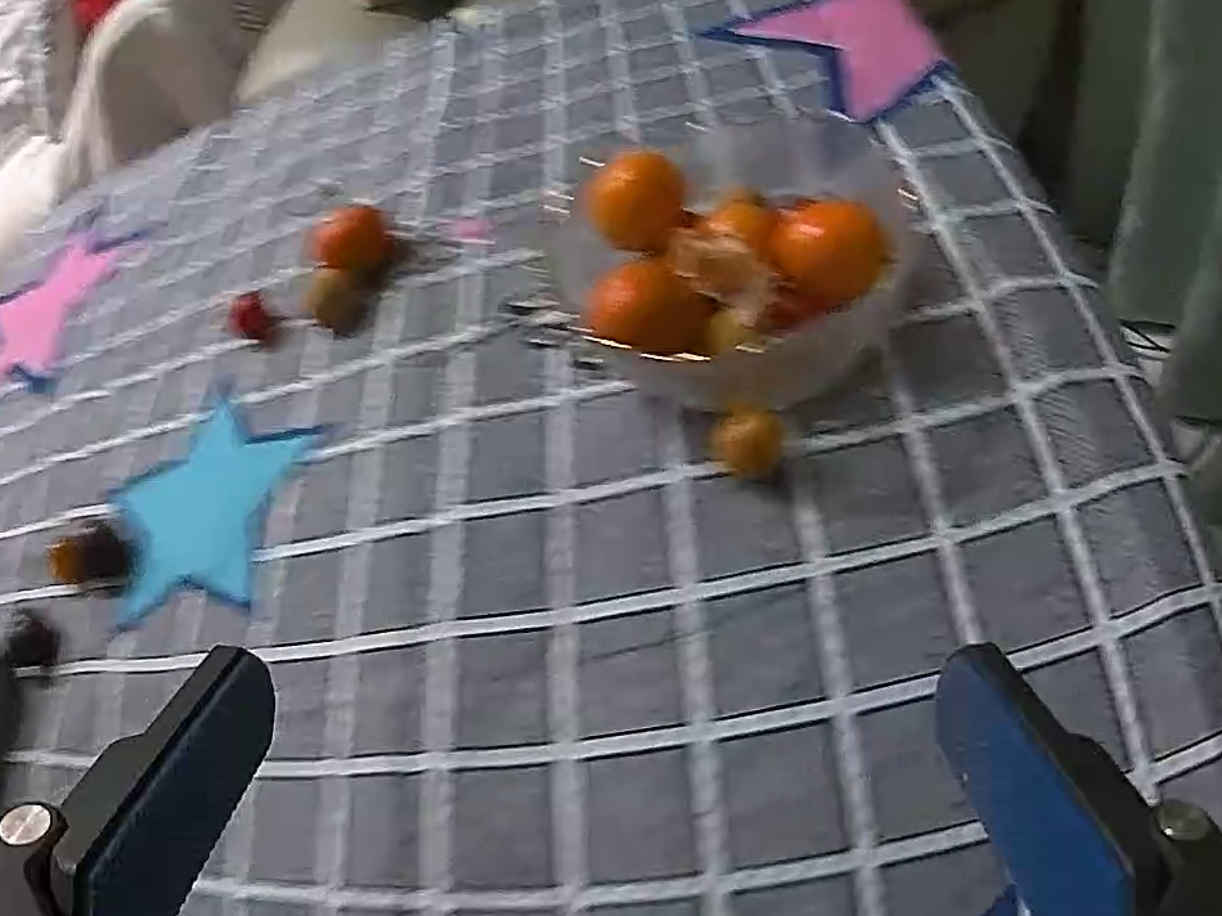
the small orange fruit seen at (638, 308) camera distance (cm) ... 25
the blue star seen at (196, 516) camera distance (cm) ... 31
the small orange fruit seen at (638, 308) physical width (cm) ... 4
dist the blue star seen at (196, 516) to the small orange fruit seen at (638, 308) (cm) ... 21
